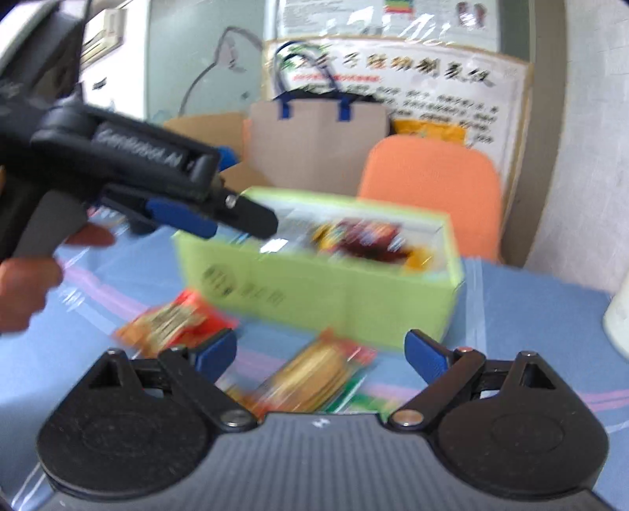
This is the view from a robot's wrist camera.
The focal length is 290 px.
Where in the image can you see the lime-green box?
(334,291)

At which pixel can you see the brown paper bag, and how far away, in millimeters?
(319,146), 812 mm

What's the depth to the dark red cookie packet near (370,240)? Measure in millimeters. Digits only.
295

